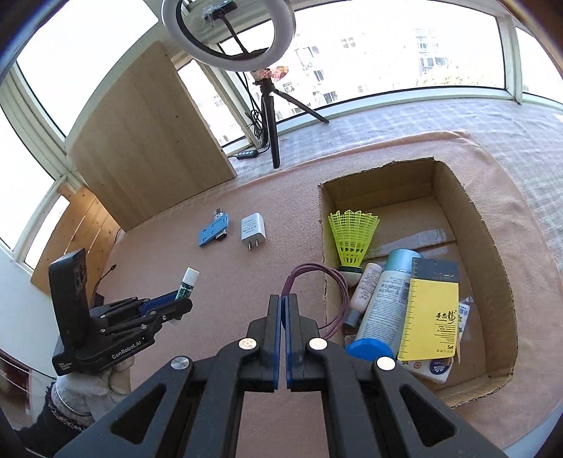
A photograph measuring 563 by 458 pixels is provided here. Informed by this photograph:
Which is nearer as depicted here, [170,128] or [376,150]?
[376,150]

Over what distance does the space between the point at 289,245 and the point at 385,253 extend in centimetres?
13.7

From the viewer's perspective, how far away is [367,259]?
0.817 ft

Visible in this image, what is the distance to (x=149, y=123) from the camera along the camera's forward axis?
1.312 feet

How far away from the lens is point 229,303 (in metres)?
0.306

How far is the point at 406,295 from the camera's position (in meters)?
0.179

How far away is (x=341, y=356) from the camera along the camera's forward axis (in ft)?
0.228

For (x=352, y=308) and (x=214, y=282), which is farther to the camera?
(x=214, y=282)

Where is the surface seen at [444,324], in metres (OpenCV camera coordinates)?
(0.133, 0.066, 0.134)

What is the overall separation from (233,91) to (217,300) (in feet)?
1.553

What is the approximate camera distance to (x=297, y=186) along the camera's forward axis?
38.3 cm

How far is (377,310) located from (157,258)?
0.484m

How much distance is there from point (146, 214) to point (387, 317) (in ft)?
2.381

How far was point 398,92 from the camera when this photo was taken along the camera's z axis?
0.419 meters

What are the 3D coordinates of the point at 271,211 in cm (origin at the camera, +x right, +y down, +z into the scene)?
(-1.9, -5.8, 37.6)

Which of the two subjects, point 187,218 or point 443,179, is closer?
point 443,179

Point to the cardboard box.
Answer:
(478, 249)

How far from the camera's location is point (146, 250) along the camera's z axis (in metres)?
0.520
